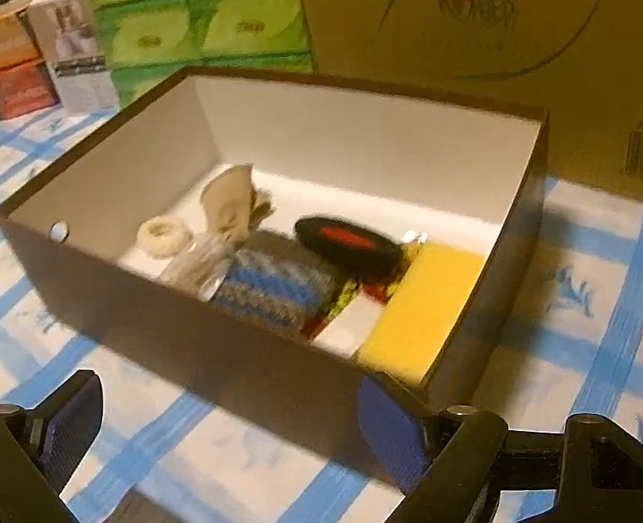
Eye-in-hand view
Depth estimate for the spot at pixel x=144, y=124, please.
About 50.4 cm.
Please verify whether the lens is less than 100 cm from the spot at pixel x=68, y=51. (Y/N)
Y
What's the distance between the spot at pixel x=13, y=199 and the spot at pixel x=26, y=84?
Around 50.0 cm.
